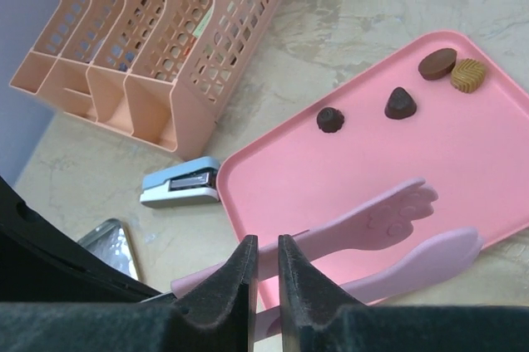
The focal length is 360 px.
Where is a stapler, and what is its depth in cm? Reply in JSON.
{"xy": [180, 186], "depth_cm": 42.9}
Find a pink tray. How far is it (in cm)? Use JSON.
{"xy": [507, 169], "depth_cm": 31.7}
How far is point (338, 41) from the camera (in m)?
0.435
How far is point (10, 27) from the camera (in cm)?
58.0
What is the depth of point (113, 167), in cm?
51.8
